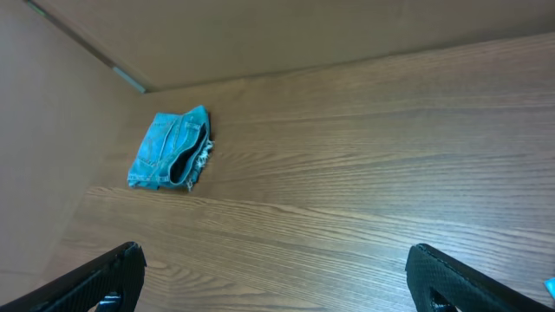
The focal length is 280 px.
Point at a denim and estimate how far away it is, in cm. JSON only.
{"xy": [176, 146], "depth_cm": 71.7}
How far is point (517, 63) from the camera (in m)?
0.505
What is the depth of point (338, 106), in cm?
63.4
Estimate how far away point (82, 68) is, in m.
0.897
